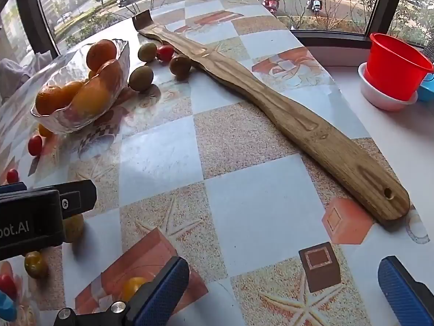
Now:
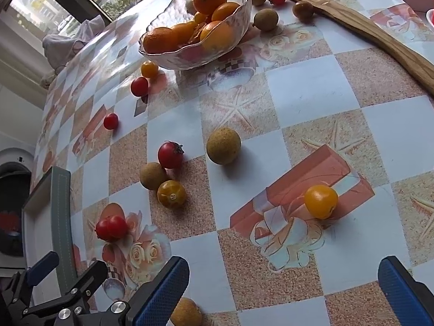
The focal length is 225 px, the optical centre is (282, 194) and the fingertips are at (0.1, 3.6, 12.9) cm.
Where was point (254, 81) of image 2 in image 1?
[111, 151]
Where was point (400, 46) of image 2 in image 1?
[272, 95]
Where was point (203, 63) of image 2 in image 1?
[77, 128]
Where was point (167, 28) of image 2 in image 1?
[56, 87]
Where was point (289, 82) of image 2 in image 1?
[139, 151]
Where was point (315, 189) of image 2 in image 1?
[136, 281]
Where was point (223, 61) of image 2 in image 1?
[96, 126]
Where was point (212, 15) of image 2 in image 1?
[97, 73]
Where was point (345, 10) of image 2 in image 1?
[224, 61]
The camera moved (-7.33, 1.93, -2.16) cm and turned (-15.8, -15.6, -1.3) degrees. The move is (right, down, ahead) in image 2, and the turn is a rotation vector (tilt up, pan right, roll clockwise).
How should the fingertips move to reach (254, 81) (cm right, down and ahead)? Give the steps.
In image 1: (111, 151)
Lens distortion: too large to triangulate
Depth ≈ 18.3 cm
Right of the camera ≈ -2.5 cm
Down from the camera ≈ -10.1 cm
From the fingertips = (right, down, depth) − fingertips = (-2.5, -10.1, 18.3) − (0.1, 3.6, 12.9) = (-2.6, -13.7, 5.4) cm
Is that point where the fingertips would close? no
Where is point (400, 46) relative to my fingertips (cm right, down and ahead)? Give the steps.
In image 1: (272, 95)
Lens distortion: too large to triangulate
Depth ≈ 15.3 cm
Right of the camera ≈ 10.8 cm
Down from the camera ≈ -13.6 cm
From the fingertips = (right, down, depth) − fingertips = (10.8, -13.6, 15.3) − (0.1, 3.6, 12.9) = (10.7, -17.2, 2.4) cm
Is that point where the fingertips would close? no
